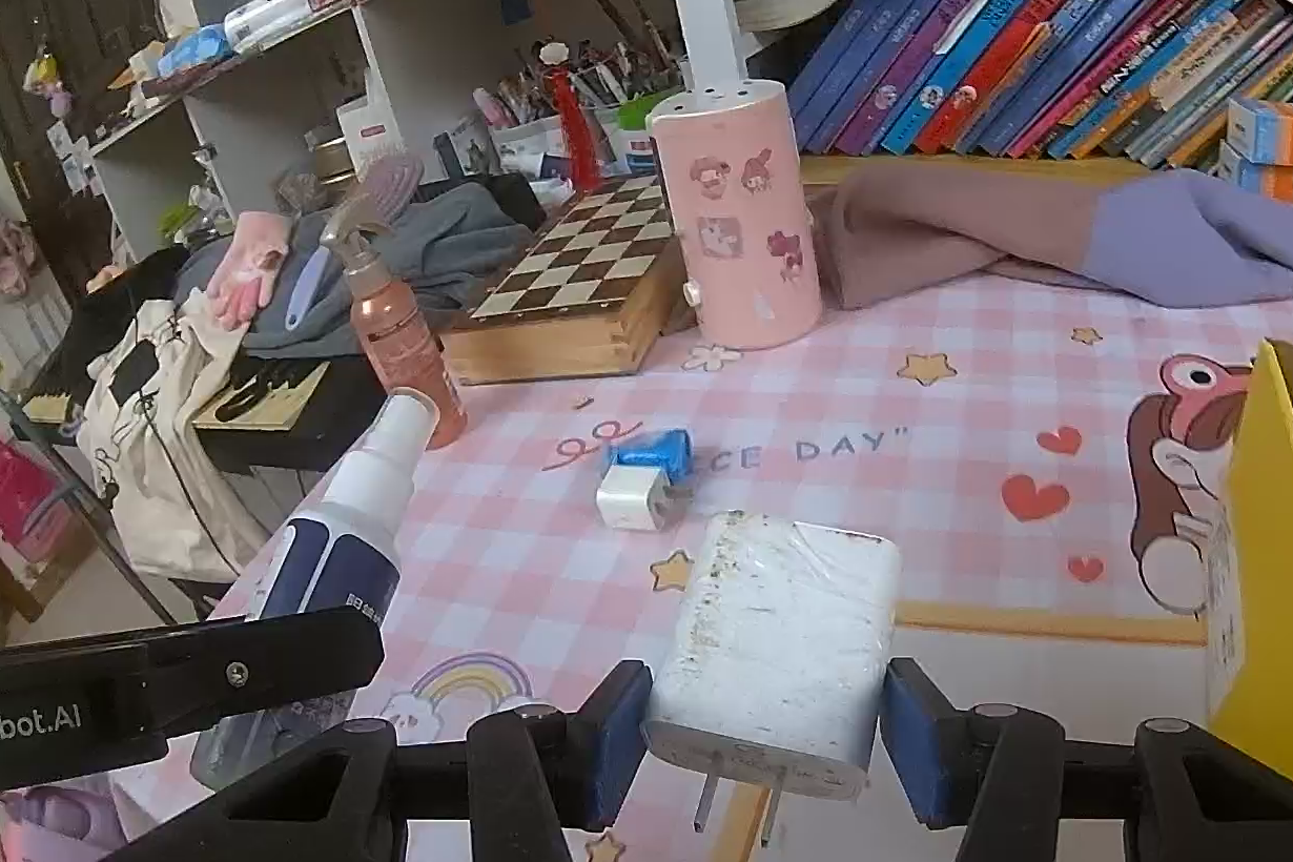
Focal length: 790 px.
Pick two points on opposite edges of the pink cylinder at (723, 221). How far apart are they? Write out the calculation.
Real size ≈ 8.1 cm
Edge pixels: (677, 231), (804, 204)
Size in the image = √((804 − 677)² + (231 − 204)²) = 130 px
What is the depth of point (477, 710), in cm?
33.3
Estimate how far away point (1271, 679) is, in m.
0.196
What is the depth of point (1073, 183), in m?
0.507
